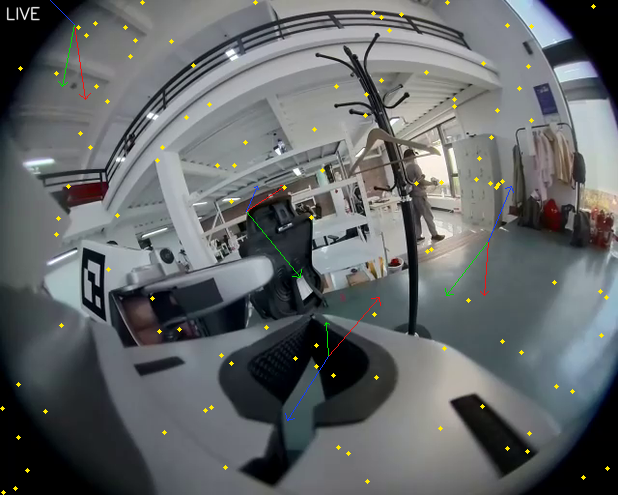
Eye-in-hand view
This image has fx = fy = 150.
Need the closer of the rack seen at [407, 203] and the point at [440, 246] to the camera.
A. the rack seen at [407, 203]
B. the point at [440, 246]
A
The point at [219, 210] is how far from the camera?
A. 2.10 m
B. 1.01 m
A
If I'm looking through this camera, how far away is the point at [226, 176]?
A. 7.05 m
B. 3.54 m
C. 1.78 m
B
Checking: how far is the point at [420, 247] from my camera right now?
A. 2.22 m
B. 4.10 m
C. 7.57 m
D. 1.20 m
A
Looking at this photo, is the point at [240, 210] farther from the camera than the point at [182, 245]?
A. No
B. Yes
B
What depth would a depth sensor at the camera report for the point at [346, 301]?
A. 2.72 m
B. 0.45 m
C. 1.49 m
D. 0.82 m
C
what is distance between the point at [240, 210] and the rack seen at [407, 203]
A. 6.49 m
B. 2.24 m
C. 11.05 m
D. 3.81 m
A
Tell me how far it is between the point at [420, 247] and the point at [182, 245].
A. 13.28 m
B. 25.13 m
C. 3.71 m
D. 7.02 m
C
